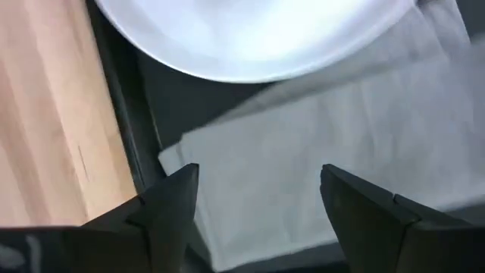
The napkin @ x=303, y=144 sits 8.4 centimeters from the gripper's fingertips.
